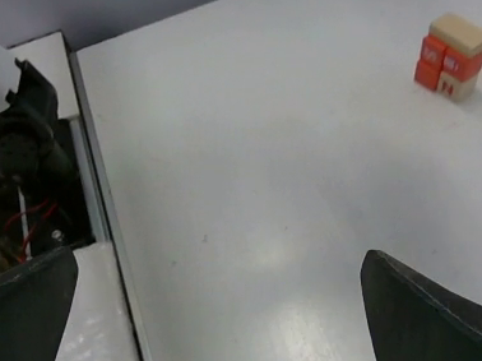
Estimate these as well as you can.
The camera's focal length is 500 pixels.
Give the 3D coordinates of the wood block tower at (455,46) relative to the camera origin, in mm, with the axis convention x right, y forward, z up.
(231, 522, 157)
